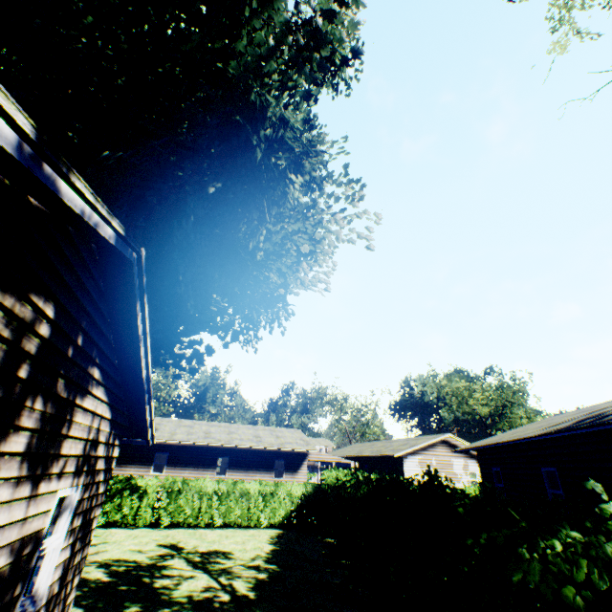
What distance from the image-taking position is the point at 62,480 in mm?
4648

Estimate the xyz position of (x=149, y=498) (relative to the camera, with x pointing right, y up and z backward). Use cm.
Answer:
(-841, -1037, -1647)

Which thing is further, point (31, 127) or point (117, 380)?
point (117, 380)

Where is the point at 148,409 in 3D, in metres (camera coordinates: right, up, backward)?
(-3.84, -2.53, -7.47)

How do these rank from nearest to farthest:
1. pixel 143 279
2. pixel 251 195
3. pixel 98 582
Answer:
pixel 143 279 < pixel 98 582 < pixel 251 195

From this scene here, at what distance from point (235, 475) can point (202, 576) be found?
18123 millimetres

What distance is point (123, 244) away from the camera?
12.8 feet

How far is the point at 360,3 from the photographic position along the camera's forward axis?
5527mm

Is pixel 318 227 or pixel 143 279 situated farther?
pixel 318 227

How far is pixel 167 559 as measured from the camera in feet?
35.4

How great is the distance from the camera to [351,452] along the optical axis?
38062 mm

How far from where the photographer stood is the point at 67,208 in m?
2.64

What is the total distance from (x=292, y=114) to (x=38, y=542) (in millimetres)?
10784

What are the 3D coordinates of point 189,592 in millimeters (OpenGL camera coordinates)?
(-3129, -7714, -8242)

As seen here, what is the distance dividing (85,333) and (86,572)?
31.5ft

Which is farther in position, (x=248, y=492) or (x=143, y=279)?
(x=248, y=492)

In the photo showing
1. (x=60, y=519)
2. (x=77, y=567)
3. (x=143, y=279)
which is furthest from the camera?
(x=77, y=567)

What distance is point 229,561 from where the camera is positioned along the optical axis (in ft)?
35.9

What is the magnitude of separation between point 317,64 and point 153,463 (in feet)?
94.4

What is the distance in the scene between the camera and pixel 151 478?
636 inches

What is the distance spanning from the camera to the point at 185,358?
62.3 ft

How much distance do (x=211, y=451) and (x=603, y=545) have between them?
28678mm

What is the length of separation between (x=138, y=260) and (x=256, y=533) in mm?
16576
